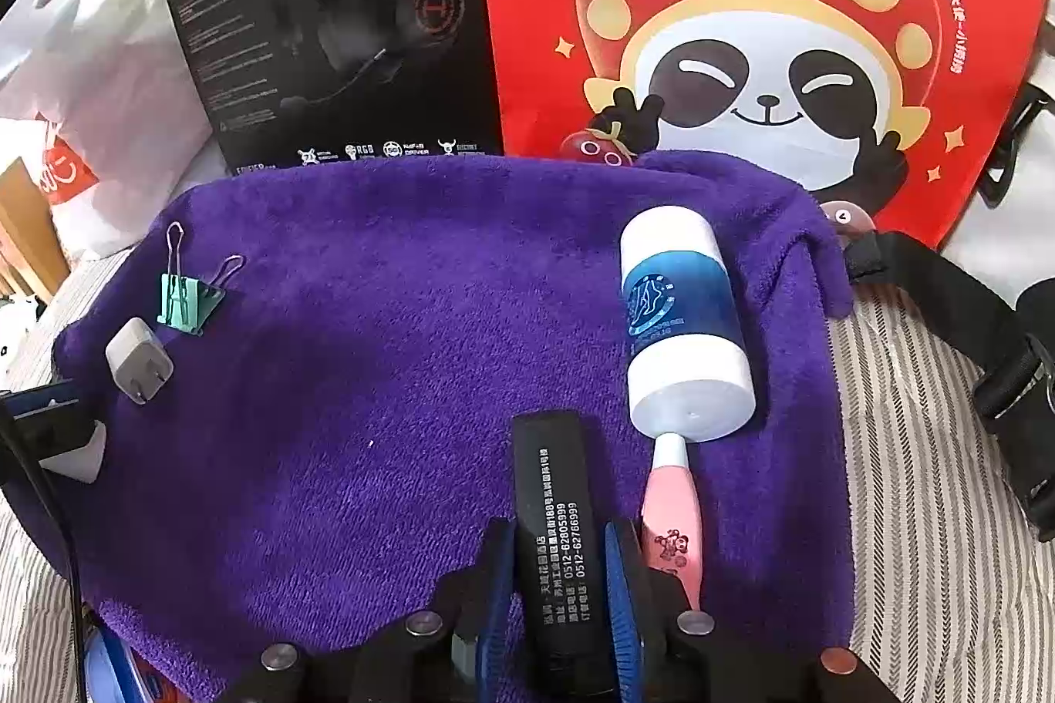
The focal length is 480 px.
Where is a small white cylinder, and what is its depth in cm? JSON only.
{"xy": [688, 377], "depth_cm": 11.5}
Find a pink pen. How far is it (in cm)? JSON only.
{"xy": [671, 540], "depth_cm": 11.5}
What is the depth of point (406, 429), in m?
0.15
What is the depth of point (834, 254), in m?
0.15
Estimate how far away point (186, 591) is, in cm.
11.8
